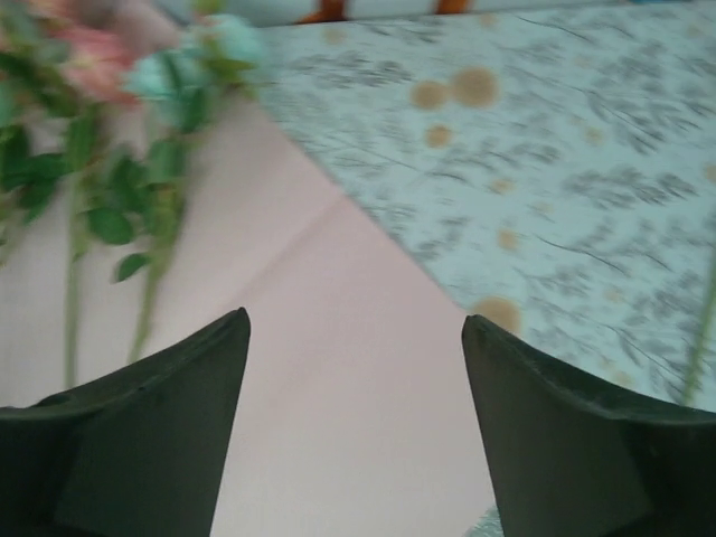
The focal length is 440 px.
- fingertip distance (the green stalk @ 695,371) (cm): 32.8
